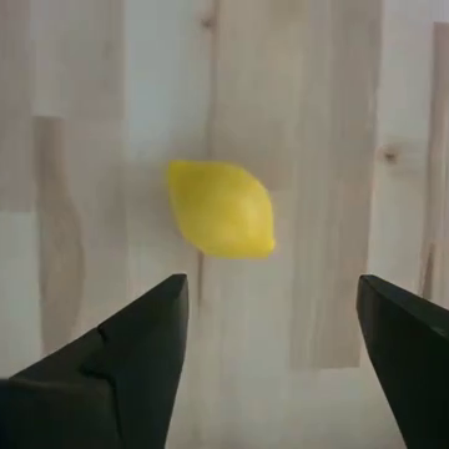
left or right the yellow lemon: Left.
the yellow lemon z-depth: 180 mm.
